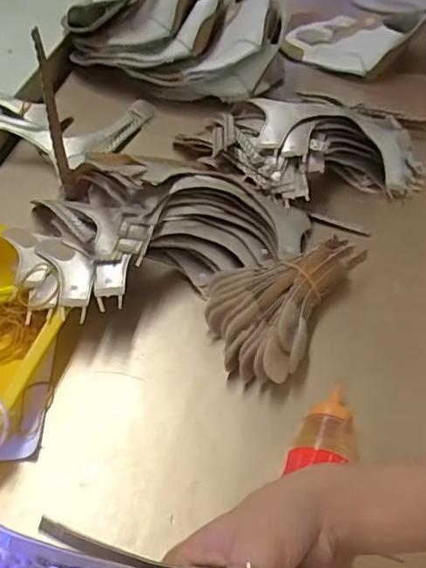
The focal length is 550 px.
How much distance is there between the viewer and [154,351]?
0.513 m

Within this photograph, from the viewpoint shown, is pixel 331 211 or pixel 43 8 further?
pixel 43 8

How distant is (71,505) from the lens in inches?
15.61

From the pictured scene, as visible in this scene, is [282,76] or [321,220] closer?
[321,220]

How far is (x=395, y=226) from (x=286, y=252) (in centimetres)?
14.0

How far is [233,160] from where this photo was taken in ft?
2.085

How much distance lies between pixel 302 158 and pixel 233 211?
0.361 feet

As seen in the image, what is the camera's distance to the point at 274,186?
2.003 feet

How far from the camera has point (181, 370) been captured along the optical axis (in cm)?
49.9

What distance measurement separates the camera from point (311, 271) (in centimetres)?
53.6

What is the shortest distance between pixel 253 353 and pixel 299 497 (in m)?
0.198

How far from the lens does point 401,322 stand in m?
0.553

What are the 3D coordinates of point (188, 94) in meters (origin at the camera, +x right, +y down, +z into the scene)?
(-0.036, -0.256, 0.797)

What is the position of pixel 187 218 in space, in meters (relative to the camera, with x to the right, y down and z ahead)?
(-0.026, -0.063, 0.553)

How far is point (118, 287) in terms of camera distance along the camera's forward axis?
0.484 m

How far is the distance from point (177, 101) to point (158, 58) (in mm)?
63

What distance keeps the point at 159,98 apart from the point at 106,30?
11.9cm

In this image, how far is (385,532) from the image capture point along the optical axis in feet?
1.014

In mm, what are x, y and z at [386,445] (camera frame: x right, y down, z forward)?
(145, 137, 471)

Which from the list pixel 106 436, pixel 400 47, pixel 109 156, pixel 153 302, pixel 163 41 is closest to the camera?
pixel 106 436

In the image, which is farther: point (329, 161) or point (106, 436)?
point (329, 161)

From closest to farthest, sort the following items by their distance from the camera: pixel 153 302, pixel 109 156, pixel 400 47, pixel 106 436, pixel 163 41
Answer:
pixel 106 436 → pixel 153 302 → pixel 109 156 → pixel 163 41 → pixel 400 47

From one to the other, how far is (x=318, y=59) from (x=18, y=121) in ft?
1.555
